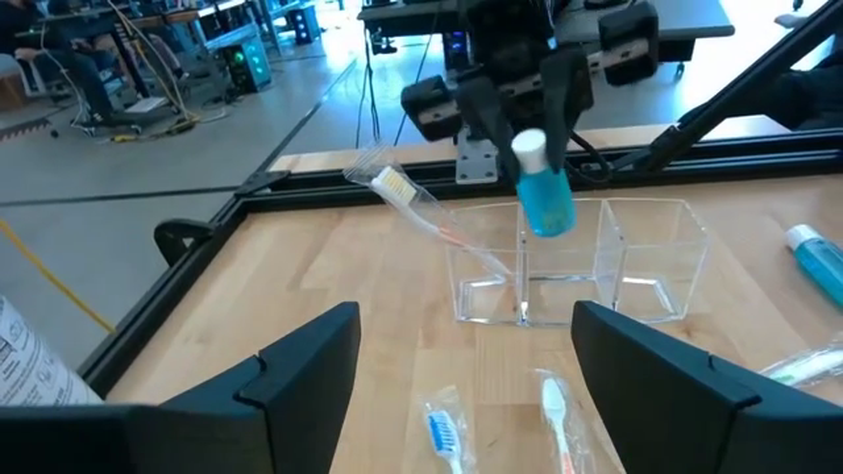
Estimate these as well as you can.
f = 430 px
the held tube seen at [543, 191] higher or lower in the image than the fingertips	higher
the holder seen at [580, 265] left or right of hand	right
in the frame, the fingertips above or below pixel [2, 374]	above
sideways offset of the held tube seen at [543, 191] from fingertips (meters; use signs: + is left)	-0.068
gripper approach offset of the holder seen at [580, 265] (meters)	0.268
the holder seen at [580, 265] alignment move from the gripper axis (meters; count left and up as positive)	-0.133, -0.100
